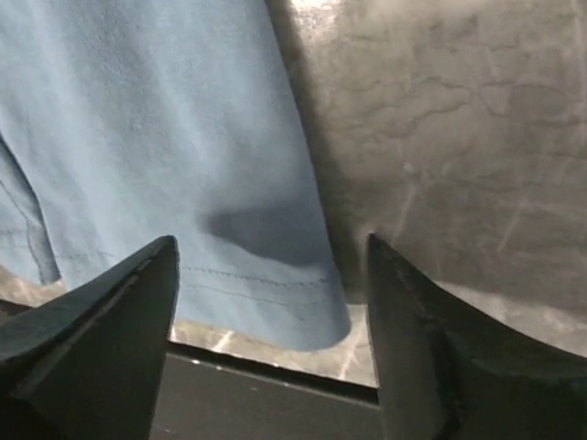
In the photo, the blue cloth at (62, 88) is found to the left of the gripper.
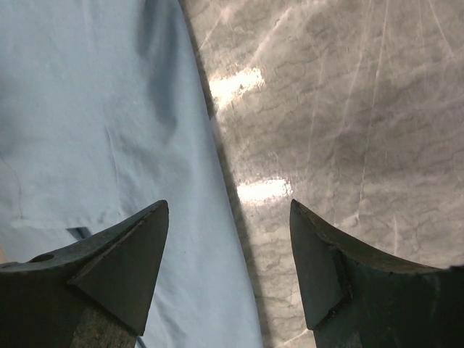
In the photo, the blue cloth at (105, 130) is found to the left of the gripper.
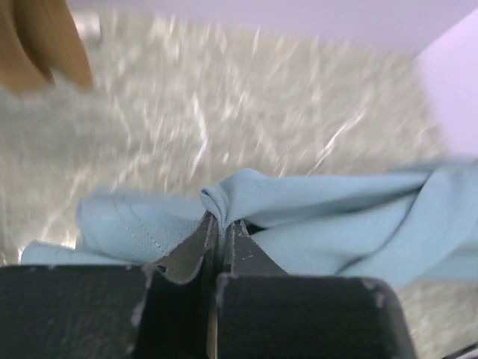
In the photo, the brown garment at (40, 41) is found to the left of the gripper.
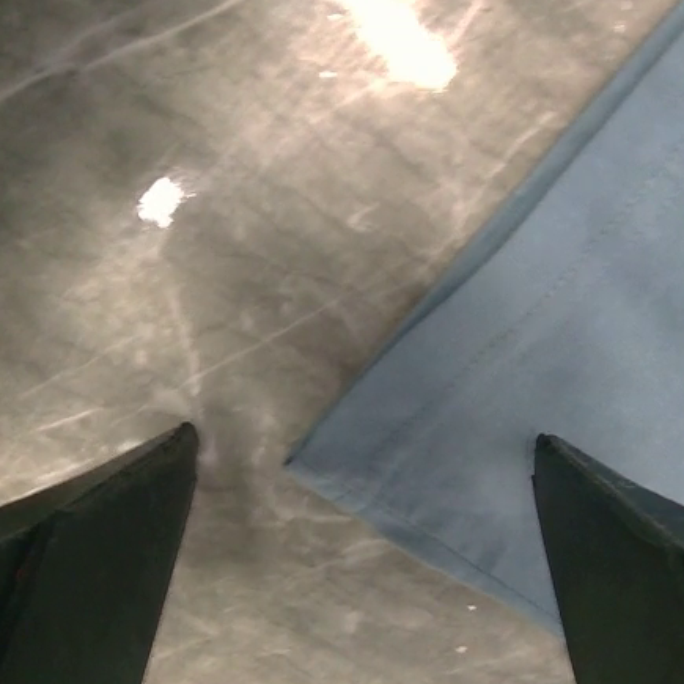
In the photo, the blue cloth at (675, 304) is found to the right of the gripper.
